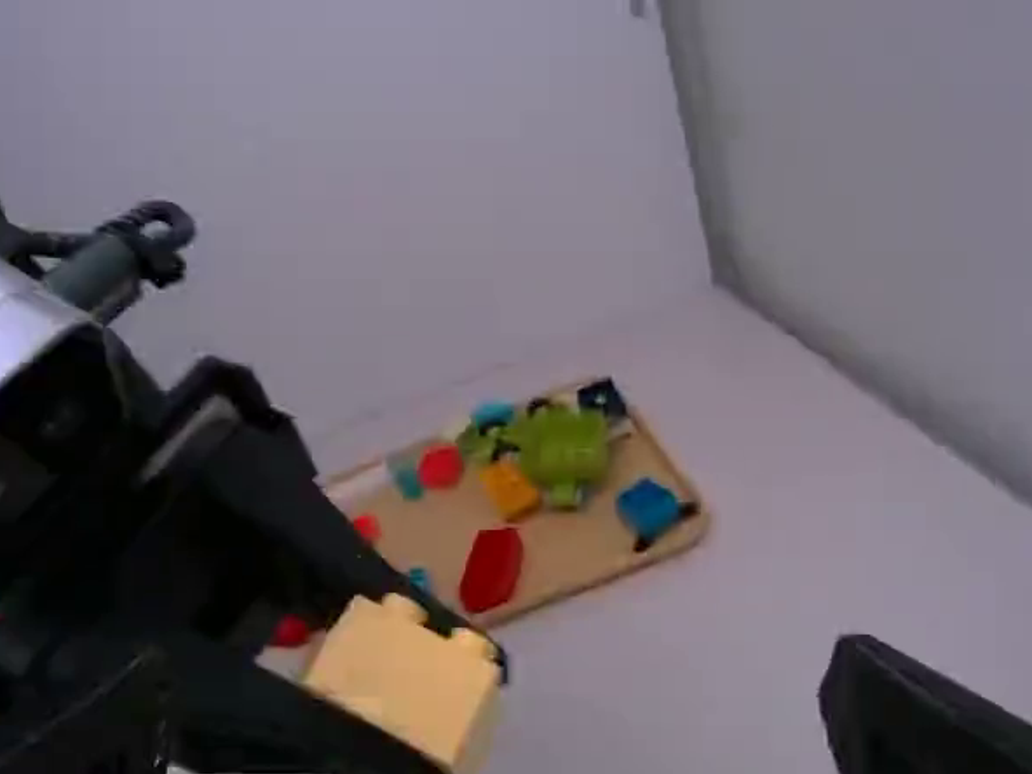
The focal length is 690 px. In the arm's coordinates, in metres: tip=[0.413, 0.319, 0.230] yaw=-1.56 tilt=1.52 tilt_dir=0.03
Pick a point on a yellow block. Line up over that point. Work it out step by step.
Yellow block: at (401, 680)
Going straight down, the gripper lands: below the picture
Error right in the picture ≈ -0.027 m
Error up in the picture ≈ 0.023 m
Picture right, in the arm's axes = (cos(yaw), sin(yaw)) = (cos(-1.56), sin(-1.56)) = (0.011, -1.000)
Picture up, in the arm's axes = (-sin(yaw), cos(yaw)) = (1.000, 0.011)
Move = error right × picture right + error up × picture up = -0.027 × (0.011, -1.000) + 0.023 × (1.000, 0.011) = (0.023, 0.027) m
Target = tip + move = (0.413, 0.319) + (0.023, 0.027) = (0.436, 0.346) m
Distance to move = √(0.023² + 0.027²) = 0.035 m
Lined up already (within 0.02 m)? 0.035 ≥ 0.02, so no
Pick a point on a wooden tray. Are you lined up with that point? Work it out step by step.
Wooden tray: at (588, 549)
Going straight down, the gripper lands: below the picture
Error right in the picture ≈ -0.013 m
Error up in the picture ≈ 0.325 m
Picture right, in the arm's axes = (cos(yaw), sin(yaw)) = (cos(-1.56), sin(-1.56)) = (0.011, -1.000)
Picture up, in the arm's axes = (-sin(yaw), cos(yaw)) = (1.000, 0.011)
Move = error right × picture right + error up × picture up = -0.013 × (0.011, -1.000) + 0.325 × (1.000, 0.011) = (0.325, 0.017) m
Target = tip + move = (0.413, 0.319) + (0.325, 0.017) = (0.738, 0.336) m
Distance to move = √(0.325² + 0.017²) = 0.325 m
Lined up (within 0.02 m)? 0.325 ≥ 0.02, so no
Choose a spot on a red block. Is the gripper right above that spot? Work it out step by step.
Red block: at (494, 572)
Going straight down, the gripper lands: below the picture
Error right in the picture ≈ -0.079 m
Error up in the picture ≈ 0.301 m
Picture right, in the arm's axes = (cos(yaw), sin(yaw)) = (cos(-1.56), sin(-1.56)) = (0.011, -1.000)
Picture up, in the arm's axes = (-sin(yaw), cos(yaw)) = (1.000, 0.011)
Move = error right × picture right + error up × picture up = -0.079 × (0.011, -1.000) + 0.301 × (1.000, 0.011) = (0.300, 0.082) m
Target = tip + move = (0.413, 0.319) + (0.300, 0.082) = (0.713, 0.401) m
Distance to move = √(0.300² + 0.082²) = 0.311 m
Lined up (within 0.02 m)? 0.311 ≥ 0.02, so no
